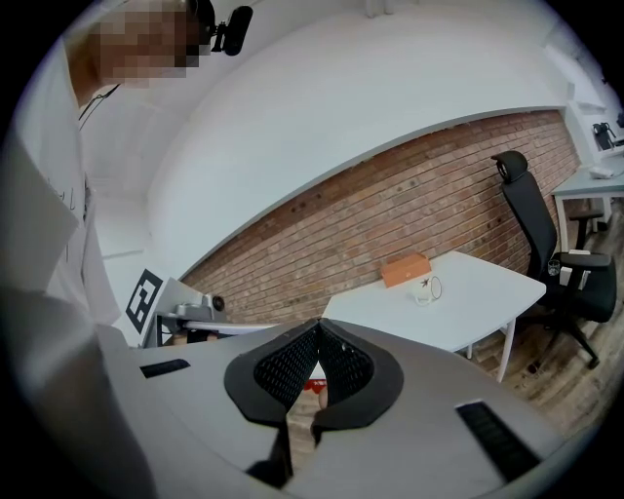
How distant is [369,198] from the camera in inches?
31.77

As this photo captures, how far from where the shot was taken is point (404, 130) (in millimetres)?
565

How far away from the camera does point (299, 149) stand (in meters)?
0.74

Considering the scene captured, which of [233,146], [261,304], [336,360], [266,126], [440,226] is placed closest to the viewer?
[336,360]

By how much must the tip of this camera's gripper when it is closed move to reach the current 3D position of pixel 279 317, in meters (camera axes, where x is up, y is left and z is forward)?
(-0.518, 0.301, 1.023)

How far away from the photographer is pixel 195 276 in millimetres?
1499

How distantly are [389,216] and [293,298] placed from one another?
2.801 ft

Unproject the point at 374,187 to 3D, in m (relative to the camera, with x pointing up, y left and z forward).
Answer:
(0.353, -0.338, 0.787)

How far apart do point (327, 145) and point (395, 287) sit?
32.37 inches

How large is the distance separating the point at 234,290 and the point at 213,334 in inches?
55.91

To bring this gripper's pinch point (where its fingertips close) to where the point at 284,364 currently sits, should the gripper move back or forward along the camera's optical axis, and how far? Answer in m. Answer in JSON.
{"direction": "back", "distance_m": 0.044}

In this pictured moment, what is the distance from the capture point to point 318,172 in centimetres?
73.7

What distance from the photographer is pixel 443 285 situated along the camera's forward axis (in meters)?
0.47

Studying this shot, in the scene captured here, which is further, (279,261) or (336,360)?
(279,261)

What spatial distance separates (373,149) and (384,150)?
101 mm

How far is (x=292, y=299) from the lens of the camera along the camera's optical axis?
1.06 meters

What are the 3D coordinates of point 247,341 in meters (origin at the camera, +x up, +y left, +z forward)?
(-0.049, 0.036, 0.065)

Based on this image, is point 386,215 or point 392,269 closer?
point 392,269

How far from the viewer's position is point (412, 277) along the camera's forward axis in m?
0.65

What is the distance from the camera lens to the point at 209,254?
1.21m

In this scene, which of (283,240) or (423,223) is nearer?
(423,223)

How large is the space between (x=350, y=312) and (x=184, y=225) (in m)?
1.67

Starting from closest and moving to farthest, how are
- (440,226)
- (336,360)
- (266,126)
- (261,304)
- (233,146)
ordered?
1. (336,360)
2. (440,226)
3. (266,126)
4. (233,146)
5. (261,304)

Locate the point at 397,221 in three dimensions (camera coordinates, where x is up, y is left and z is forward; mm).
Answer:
(152, -461, 773)

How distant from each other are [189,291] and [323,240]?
838 mm

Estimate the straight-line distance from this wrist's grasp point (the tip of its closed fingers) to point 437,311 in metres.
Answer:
0.49

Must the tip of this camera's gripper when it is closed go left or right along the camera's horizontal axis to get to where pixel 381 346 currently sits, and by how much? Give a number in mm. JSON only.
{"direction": "right", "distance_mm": 39}
